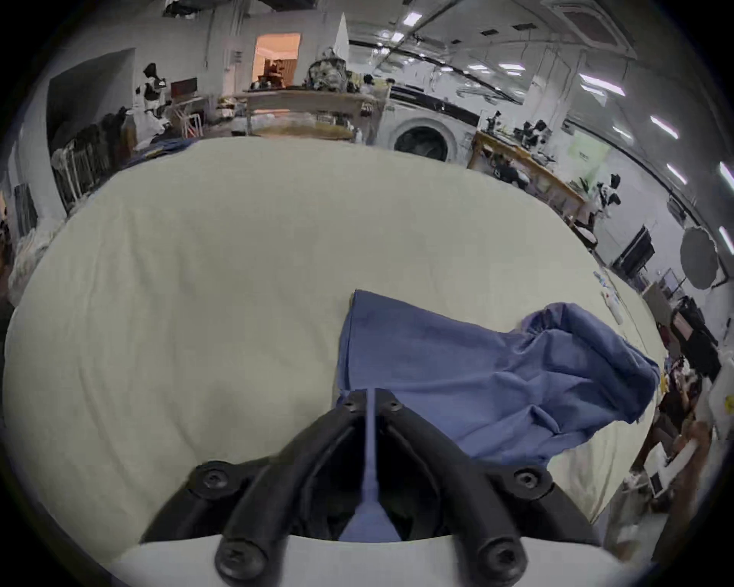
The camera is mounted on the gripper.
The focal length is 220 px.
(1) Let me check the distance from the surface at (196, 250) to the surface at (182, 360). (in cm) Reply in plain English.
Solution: About 15.1 cm apart.
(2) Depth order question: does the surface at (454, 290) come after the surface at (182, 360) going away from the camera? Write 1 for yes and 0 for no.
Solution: 1
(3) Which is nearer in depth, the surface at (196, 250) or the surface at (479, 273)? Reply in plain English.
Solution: It looks like the surface at (196, 250) is nearer.
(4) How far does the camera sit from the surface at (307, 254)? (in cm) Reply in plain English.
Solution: Looks like 26.8 cm.
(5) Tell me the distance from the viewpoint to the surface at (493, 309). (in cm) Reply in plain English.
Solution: The depth is 28.2 cm.
